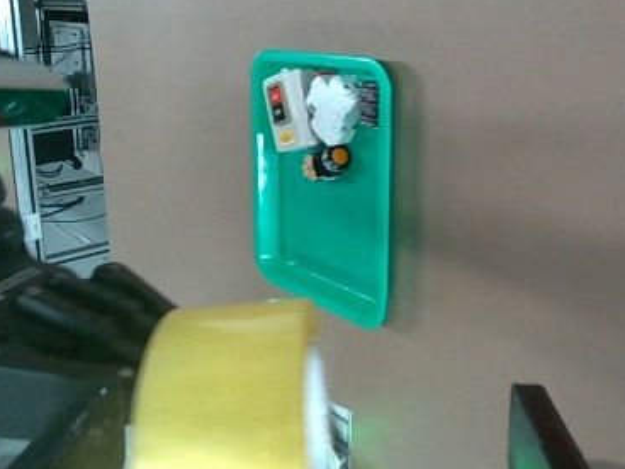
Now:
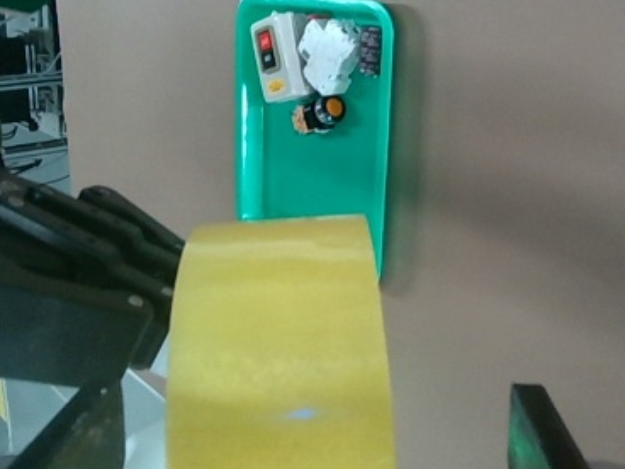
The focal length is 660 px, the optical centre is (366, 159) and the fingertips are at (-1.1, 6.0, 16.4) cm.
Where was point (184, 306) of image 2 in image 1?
[149, 385]
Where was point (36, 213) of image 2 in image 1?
[51, 298]
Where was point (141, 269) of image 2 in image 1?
[135, 340]
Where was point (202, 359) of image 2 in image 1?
[159, 428]
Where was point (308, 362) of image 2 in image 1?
[242, 430]
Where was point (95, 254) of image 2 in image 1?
[96, 331]
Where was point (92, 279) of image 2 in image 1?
[92, 354]
